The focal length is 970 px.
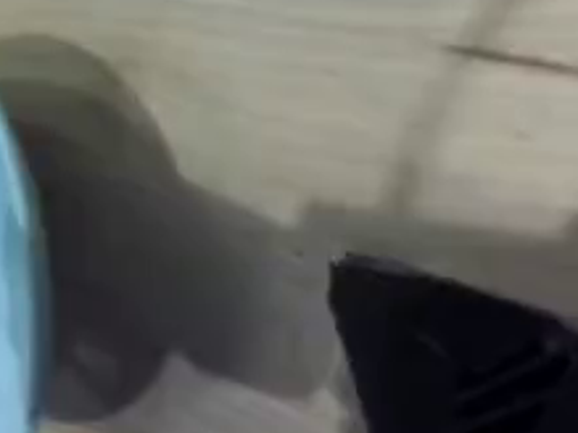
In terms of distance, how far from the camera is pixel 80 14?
0.252 m

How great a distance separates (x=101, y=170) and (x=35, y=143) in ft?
0.079

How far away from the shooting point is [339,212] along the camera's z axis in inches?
9.14

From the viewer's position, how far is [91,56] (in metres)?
0.253

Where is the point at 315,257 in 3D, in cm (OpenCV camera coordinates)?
(0.6, 1.0, 23.7)

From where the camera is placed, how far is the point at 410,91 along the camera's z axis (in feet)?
0.718

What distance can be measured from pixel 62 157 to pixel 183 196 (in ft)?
0.132

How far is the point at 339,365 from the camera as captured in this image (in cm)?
24.0

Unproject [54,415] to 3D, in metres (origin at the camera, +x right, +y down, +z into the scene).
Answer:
(-0.071, 0.061, 0.286)

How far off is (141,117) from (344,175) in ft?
0.187

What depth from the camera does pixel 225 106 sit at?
23.9 centimetres

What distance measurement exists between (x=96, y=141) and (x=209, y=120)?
36mm

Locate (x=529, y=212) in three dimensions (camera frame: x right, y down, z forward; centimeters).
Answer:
(4.9, -0.1, 21.4)

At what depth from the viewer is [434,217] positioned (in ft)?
0.732

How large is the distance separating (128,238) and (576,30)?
12.2 centimetres

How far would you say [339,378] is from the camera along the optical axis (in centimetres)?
24.1

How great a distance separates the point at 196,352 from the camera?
0.846 feet

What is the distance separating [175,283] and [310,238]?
42 mm
